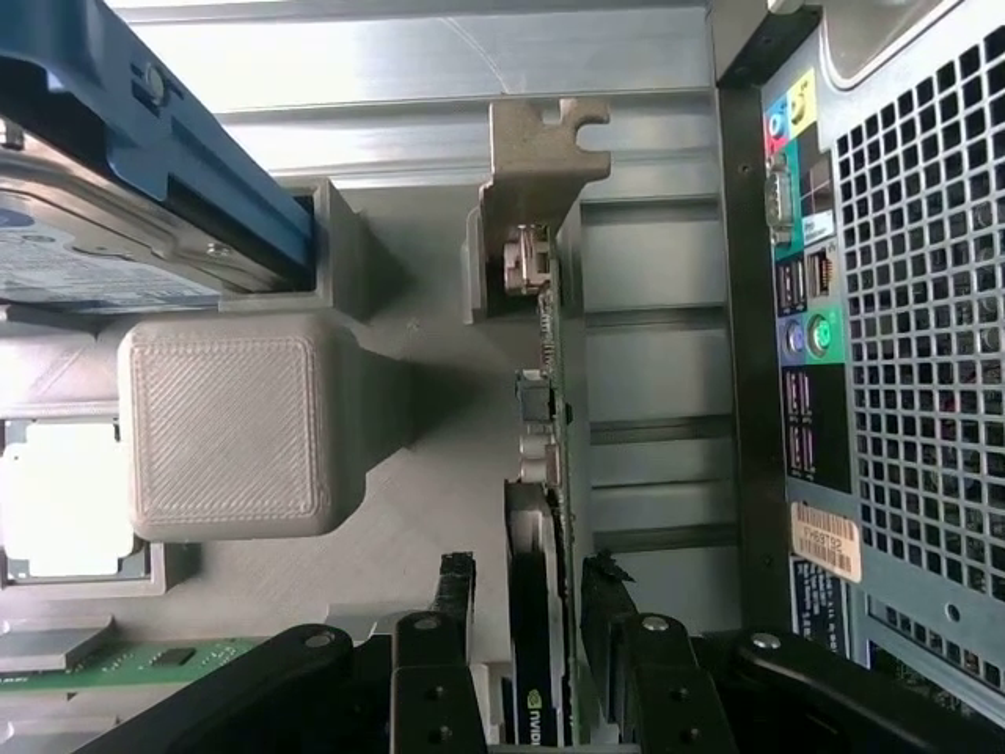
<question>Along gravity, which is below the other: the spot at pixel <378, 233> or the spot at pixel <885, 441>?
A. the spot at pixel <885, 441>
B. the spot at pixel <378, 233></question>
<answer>B</answer>
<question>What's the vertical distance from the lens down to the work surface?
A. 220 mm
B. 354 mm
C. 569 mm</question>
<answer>A</answer>
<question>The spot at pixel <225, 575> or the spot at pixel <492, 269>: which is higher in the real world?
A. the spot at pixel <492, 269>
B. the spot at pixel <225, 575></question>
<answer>A</answer>
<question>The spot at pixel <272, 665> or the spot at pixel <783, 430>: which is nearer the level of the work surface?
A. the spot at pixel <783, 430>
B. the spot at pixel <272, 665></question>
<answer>A</answer>
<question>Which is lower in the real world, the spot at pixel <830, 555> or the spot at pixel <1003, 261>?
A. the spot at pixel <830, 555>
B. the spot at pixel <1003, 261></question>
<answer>A</answer>
